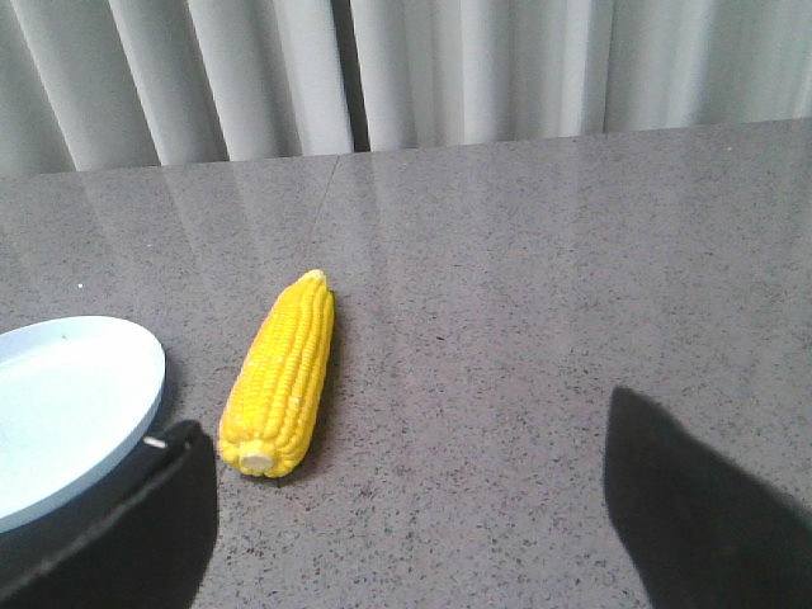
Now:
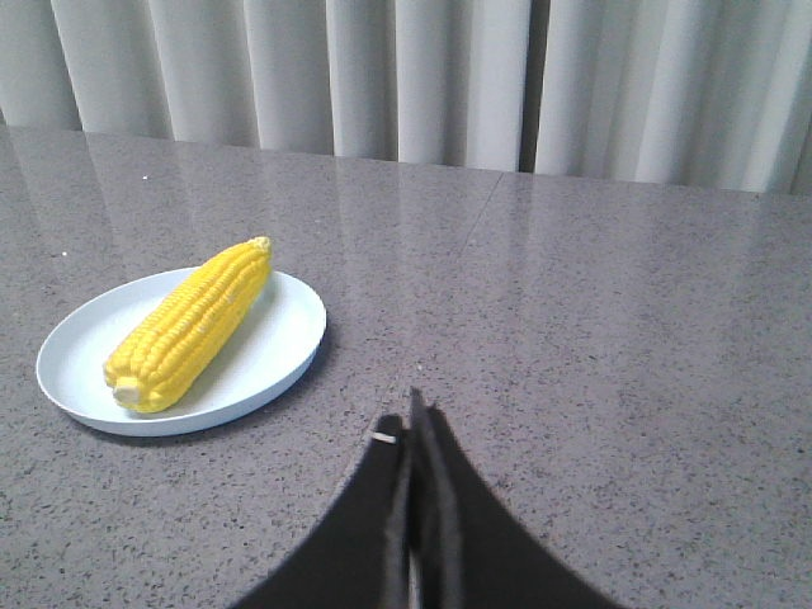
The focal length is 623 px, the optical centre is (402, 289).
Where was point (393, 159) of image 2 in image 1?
[225, 159]
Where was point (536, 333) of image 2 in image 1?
[385, 324]
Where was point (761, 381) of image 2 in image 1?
[590, 328]
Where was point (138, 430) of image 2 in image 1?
out of view
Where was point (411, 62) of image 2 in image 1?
[219, 56]
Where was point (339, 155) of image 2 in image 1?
[165, 164]
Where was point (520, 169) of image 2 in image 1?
[356, 149]
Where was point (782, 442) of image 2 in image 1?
[611, 385]
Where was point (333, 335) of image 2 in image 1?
[178, 373]
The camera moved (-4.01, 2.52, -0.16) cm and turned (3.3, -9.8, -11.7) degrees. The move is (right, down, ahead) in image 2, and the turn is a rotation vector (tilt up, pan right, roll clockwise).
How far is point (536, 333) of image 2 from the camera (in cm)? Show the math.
Same point in image 1: (385, 324)
Lens distortion: small
With the camera's turn undone = (385, 324) rotated by (-3.3, 9.8, 11.7) degrees = (481, 367)
Shift in x = 481 − 536 = -55 px
Pixels from centre = 481 − 402 = 79 px
Depth = (focal length × move right − pixels from centre × move ahead) / shift = (623 × (-4.01) − 79 × (-0.16)) / (-55) = (-2498.23 − (-12.64)) / (-55) = -2485.59 / (-55) = 45.2 cm
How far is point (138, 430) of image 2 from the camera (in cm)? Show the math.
Same point in image 1: out of view, so can't triangulate
Depth by eye ≈ 35.4 cm
